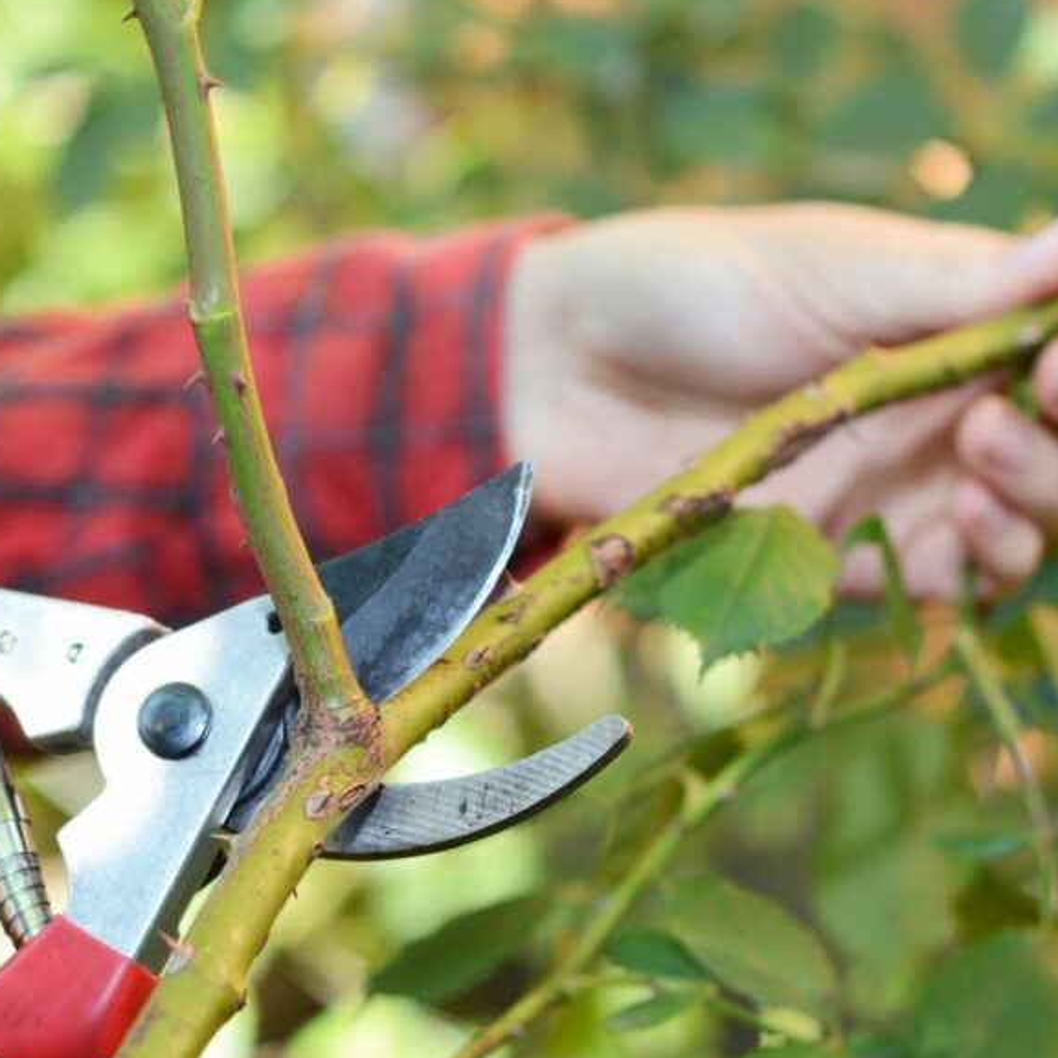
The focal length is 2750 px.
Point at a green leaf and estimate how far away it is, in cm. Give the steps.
Position in the image: (739, 583)
Edges: (621, 605), (834, 562)
Size in pixels = sqrt((834 - 621)**2 + (605 - 562)**2) = 217 px
Actual size ~ 3.6 cm
Depth = focal length * actual size / size in pixels = 2750 * 3.6 / 217 = 45.6 cm
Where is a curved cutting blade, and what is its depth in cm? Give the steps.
Position in the image: (472, 799)
Edges: (322, 853), (630, 737)
Size in pixels = sqrt((630 - 322)**2 + (853 - 737)**2) = 329 px
Actual size ~ 4.9 cm
Depth = focal length * actual size / size in pixels = 2750 * 4.9 / 329 = 41.0 cm
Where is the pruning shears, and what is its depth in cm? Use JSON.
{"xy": [142, 748], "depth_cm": 44.2}
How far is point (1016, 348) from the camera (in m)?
0.553
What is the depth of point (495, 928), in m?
0.494
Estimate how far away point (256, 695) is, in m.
0.435
